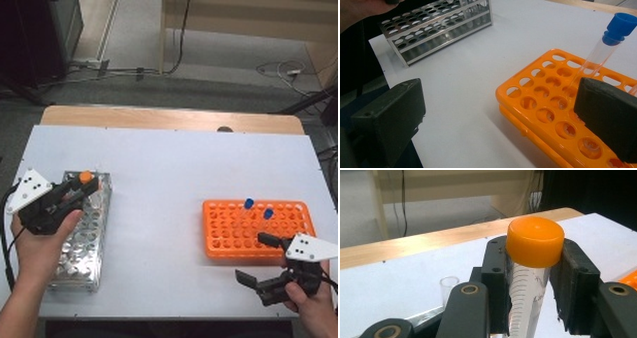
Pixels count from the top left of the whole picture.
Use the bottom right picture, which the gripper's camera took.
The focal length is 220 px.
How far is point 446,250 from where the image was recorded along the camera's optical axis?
1.413 ft

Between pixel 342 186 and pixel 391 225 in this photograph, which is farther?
pixel 342 186

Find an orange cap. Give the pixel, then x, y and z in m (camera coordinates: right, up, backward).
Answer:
[534, 240], at (0.018, 0.005, -0.085)

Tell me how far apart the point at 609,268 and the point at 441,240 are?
35.2 cm

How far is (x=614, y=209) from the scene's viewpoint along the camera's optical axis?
124.8 centimetres

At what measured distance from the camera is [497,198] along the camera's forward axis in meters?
2.386

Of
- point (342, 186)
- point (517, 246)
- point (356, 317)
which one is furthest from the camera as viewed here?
point (342, 186)

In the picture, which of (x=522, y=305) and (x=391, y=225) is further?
(x=391, y=225)

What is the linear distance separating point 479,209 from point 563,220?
188.1 centimetres

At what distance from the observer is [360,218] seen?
206.5 centimetres

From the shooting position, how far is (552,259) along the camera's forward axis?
8.9 centimetres

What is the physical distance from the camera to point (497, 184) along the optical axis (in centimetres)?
180.8

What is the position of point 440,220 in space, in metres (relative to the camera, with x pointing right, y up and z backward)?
(-0.436, 0.305, -2.109)

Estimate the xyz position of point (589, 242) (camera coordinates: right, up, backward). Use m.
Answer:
(0.236, 0.026, -0.501)

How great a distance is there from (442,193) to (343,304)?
1.433 m

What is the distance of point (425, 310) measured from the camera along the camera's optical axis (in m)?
0.302

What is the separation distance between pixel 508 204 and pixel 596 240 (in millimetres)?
1751

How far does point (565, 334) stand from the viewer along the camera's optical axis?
28.4cm
